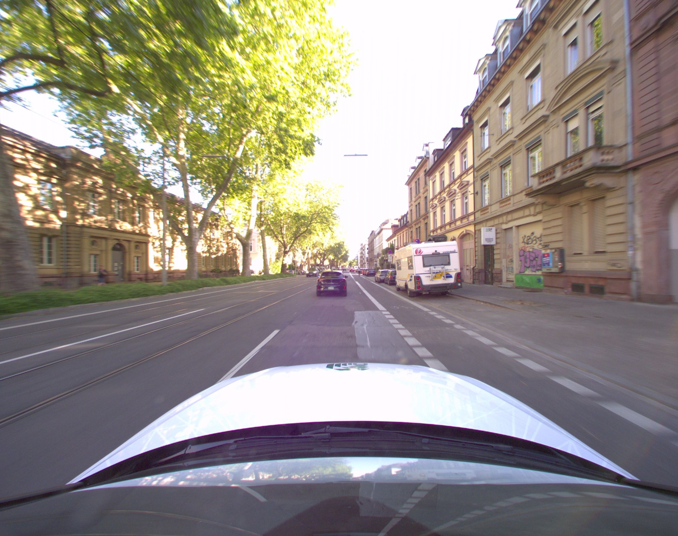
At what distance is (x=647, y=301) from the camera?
26.2 feet

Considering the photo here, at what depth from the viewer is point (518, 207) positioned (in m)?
13.9

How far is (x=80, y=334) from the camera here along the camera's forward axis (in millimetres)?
6219

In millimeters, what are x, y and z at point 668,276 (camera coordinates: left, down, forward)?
(-10216, 300, 7967)

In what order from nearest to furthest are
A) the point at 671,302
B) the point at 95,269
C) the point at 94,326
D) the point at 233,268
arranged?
the point at 94,326 < the point at 671,302 < the point at 95,269 < the point at 233,268

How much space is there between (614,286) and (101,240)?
34796mm

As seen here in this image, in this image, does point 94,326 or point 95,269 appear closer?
point 94,326

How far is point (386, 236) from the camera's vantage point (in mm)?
69085

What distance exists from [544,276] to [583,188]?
4.20 meters

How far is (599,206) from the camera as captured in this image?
9.80m

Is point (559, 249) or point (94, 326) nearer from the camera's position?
point (94, 326)

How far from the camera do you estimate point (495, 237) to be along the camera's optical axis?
16099 millimetres

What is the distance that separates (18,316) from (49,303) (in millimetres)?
1122

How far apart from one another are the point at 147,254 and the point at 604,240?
3625 centimetres

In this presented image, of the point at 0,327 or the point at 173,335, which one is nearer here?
the point at 173,335

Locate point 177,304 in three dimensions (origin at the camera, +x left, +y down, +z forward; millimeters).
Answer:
(7387, 1683, 11289)

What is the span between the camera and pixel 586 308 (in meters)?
7.94

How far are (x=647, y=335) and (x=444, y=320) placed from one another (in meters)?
4.03

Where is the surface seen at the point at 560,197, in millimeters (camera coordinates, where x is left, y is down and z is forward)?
(-9567, -3016, 11187)

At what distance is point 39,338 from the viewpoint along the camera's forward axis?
19.2 ft

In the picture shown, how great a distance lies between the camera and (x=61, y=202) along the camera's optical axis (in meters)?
20.4

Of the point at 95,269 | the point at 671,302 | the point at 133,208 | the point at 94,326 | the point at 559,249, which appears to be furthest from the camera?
the point at 133,208

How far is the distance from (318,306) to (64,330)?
7.20 meters
